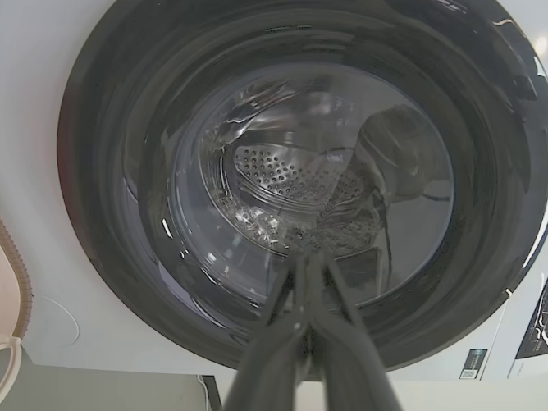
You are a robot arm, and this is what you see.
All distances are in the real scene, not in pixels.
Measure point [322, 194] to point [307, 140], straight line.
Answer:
7.1 cm.
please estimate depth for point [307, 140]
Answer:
47.5 cm.
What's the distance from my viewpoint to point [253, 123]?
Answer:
47.0 cm.
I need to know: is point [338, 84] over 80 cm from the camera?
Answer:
No.
